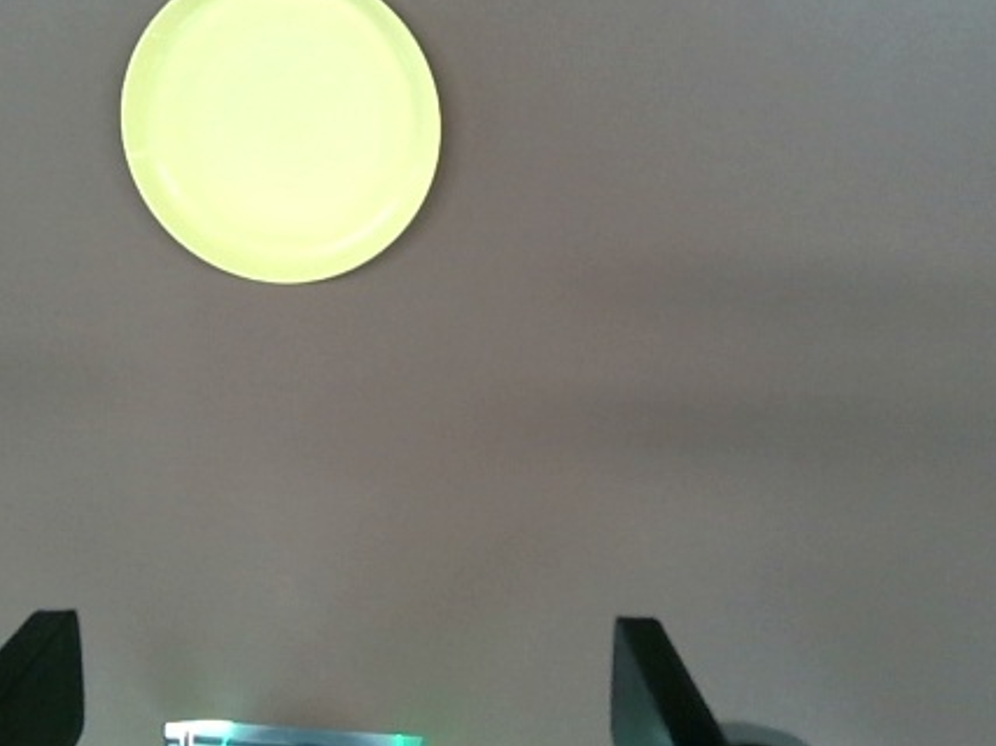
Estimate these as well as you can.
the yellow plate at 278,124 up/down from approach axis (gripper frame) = up by 13 centimetres
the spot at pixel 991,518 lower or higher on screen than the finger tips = higher
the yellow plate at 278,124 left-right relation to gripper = left
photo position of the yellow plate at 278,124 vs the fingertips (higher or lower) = higher
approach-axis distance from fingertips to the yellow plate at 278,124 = 39 centimetres
